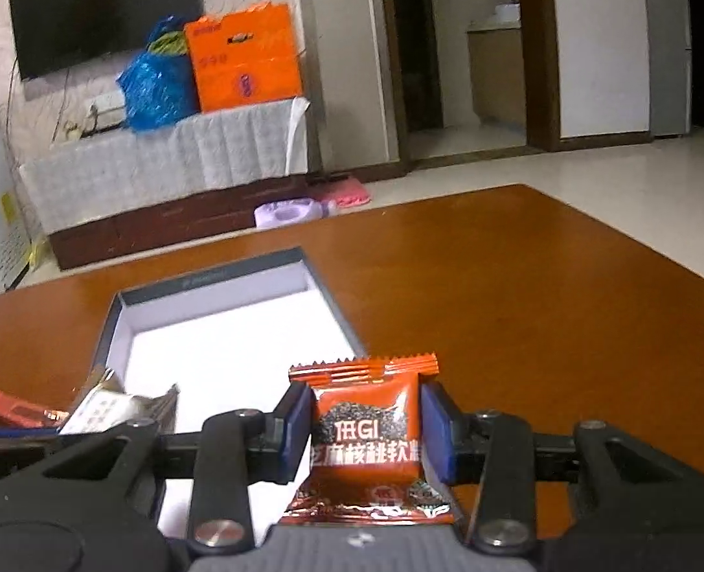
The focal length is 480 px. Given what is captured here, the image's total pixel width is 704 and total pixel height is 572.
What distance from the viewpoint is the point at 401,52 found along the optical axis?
3257 millimetres

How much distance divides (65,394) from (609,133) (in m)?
3.110

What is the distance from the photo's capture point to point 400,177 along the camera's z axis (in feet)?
7.875

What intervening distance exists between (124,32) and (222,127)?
2.502 feet

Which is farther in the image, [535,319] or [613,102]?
[613,102]

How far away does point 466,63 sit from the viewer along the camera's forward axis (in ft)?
11.175

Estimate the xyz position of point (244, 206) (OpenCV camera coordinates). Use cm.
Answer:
(-44.5, -32.6, 193.7)

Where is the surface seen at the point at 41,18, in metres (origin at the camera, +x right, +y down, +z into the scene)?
(-1.448, -1.234, 1.625)

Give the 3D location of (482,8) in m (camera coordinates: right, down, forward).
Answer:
(1.021, -2.177, 3.222)

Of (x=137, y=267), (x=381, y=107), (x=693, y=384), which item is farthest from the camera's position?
(x=381, y=107)

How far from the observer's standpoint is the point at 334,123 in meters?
2.246

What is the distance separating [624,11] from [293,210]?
94.68 inches

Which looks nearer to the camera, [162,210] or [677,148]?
[162,210]

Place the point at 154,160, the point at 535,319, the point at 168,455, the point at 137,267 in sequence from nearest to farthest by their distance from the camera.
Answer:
the point at 168,455 < the point at 535,319 < the point at 137,267 < the point at 154,160

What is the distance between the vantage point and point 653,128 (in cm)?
266.1

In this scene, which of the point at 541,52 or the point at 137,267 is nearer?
the point at 137,267

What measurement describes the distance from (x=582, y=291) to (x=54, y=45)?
235.3 centimetres

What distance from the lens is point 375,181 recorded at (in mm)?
2394

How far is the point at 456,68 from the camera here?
3.414 m

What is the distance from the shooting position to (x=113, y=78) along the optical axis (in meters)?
1.911

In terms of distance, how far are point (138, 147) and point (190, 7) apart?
2.424 feet

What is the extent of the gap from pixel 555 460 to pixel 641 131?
334.3 cm

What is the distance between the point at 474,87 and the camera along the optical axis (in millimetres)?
3450
